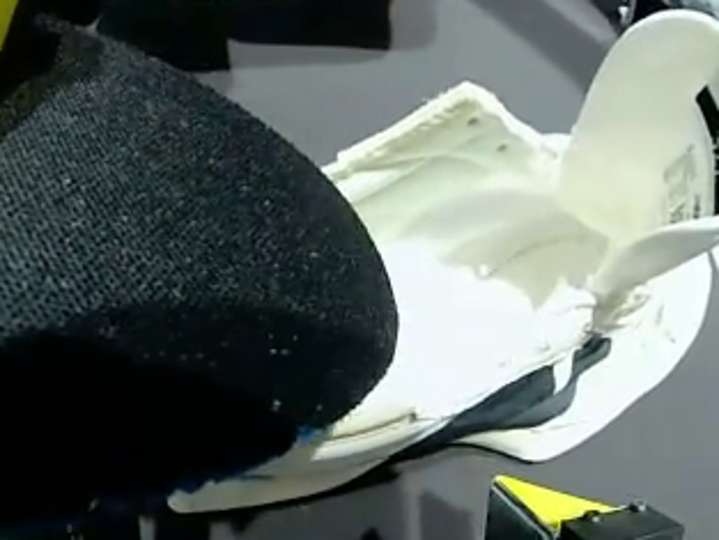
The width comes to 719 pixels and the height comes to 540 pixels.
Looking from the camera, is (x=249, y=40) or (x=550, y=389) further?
(x=249, y=40)

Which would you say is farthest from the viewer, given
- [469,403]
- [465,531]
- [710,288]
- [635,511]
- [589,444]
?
[710,288]

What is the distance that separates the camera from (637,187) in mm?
126

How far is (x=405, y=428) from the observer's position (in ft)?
0.365

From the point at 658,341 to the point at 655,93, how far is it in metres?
0.123

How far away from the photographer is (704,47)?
83mm

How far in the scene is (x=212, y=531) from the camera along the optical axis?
163mm

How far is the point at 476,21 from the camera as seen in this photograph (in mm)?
378

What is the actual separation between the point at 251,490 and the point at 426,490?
7.2 cm

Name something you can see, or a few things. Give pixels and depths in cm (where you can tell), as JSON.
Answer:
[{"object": "shoe", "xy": [536, 270]}, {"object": "insole", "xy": [10, 270], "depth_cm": 4.0}]

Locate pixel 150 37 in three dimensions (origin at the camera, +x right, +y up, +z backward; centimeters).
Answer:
(-14.9, 17.4, -30.4)

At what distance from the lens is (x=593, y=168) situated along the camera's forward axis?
13.5 cm

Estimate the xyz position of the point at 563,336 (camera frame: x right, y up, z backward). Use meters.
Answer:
(0.050, -0.015, -0.111)

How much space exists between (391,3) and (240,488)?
0.379 m

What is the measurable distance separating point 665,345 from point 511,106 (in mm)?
202

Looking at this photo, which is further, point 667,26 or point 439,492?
point 439,492

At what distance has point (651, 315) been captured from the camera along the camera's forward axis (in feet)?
0.586

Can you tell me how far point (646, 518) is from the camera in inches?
2.66
